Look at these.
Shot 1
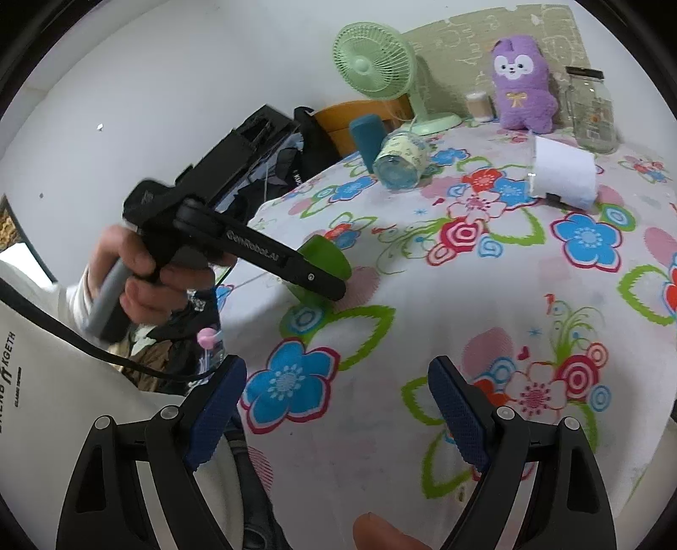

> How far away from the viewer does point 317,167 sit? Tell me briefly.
About 109.7cm from the camera.
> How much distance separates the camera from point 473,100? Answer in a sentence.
It's 42.5cm away.
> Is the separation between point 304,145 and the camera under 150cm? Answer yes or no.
yes
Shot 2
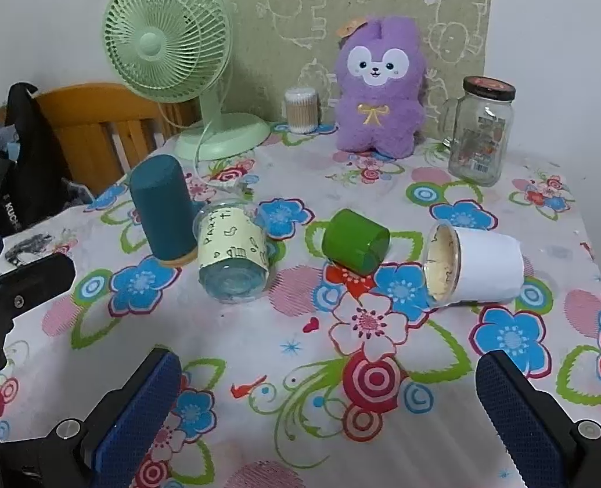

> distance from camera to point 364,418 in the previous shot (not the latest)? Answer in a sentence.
I'd estimate 14.7cm.
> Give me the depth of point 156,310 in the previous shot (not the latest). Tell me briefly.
Close to 15.5cm.
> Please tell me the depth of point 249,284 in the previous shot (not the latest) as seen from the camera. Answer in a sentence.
Point 249,284 in the previous shot (not the latest) sits about 34.2cm away.
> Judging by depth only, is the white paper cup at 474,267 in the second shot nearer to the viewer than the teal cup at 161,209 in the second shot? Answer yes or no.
yes
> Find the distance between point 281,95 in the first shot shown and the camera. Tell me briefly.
Estimated at 106.0cm.
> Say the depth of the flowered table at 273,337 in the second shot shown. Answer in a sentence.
Its depth is about 29.5cm.
